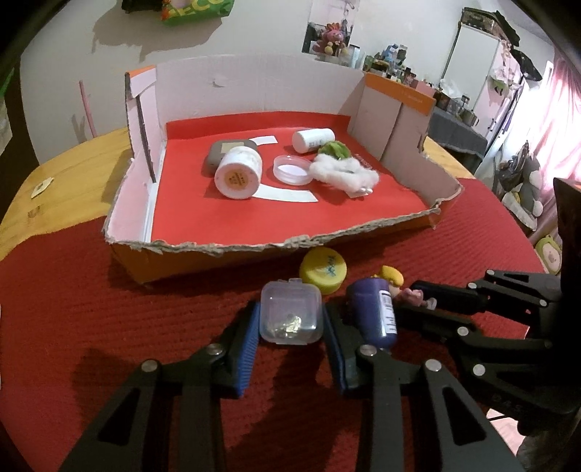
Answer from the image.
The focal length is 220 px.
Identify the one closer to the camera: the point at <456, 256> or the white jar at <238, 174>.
The white jar at <238, 174> is the nearer one.

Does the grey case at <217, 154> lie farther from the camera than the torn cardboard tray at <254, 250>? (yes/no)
yes

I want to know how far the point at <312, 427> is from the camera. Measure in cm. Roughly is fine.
Its depth is about 9 centimetres.

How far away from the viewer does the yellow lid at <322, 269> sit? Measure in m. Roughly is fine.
Roughly 0.14 metres from the viewpoint.

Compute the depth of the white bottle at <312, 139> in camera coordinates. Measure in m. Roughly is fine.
It's about 0.22 metres away.

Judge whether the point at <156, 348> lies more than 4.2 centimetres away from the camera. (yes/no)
yes

